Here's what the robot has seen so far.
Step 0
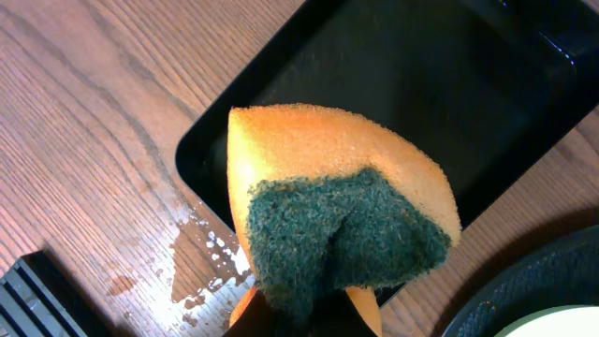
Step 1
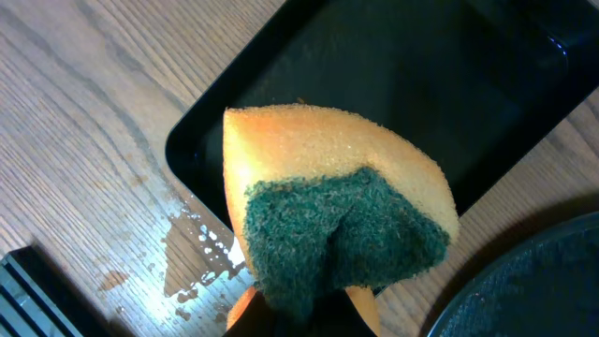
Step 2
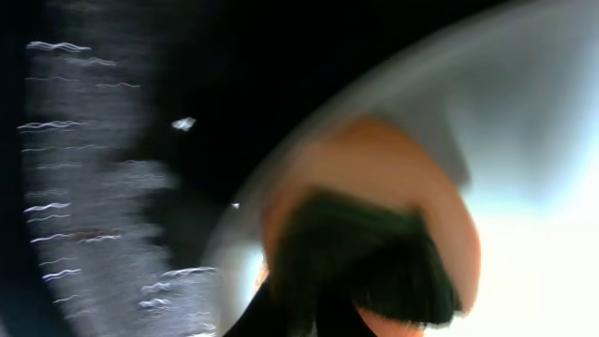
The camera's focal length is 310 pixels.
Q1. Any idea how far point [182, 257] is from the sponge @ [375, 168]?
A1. 65 mm

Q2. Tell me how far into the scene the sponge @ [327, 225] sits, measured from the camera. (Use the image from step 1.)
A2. 63 mm

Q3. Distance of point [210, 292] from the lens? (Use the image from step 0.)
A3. 269 mm

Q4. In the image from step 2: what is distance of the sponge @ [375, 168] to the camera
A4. 81 mm

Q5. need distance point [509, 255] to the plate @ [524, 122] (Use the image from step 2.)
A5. 51 mm

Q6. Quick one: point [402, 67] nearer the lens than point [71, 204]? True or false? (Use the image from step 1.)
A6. True

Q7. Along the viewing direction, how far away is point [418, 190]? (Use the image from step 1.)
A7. 68 mm

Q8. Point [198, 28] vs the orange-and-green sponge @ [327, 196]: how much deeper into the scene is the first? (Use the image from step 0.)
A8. 204 mm

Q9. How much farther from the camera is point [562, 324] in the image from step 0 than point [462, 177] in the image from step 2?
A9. 138 mm

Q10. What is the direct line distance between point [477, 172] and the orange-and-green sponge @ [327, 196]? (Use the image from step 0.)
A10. 217 mm

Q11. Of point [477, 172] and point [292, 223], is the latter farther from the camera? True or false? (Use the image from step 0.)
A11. False

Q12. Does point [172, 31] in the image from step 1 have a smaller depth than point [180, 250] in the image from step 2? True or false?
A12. False

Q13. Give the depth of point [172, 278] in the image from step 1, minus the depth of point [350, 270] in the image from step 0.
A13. 200 mm

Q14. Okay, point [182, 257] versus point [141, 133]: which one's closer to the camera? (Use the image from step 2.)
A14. Point [141, 133]

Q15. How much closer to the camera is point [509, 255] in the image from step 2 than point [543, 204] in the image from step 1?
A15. 128 mm

